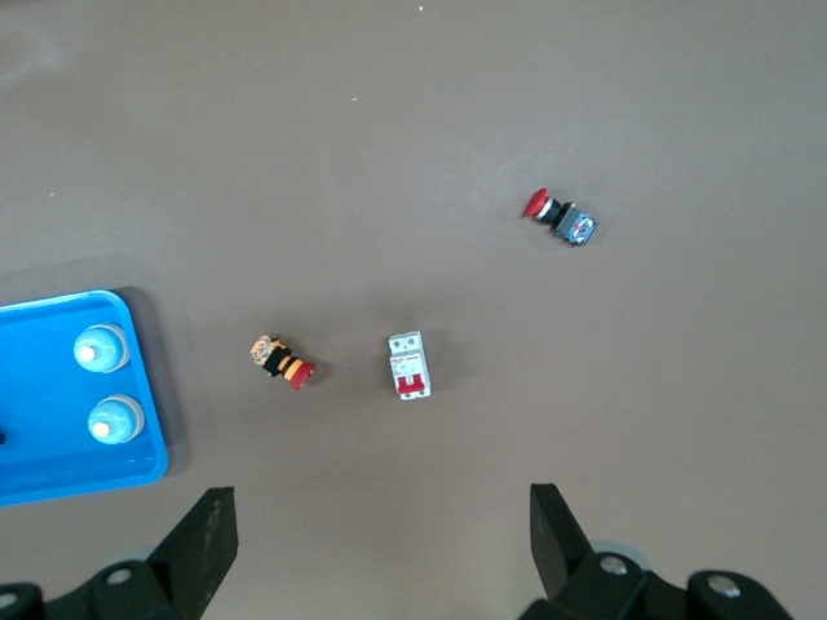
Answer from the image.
- What is the forward (approach-axis) distance from the jaw tips to the white circuit breaker near 408,367?
- About 410 mm.
- Within 40 mm, is the end effector aimed at the white circuit breaker near 408,367? True or false?
- False.
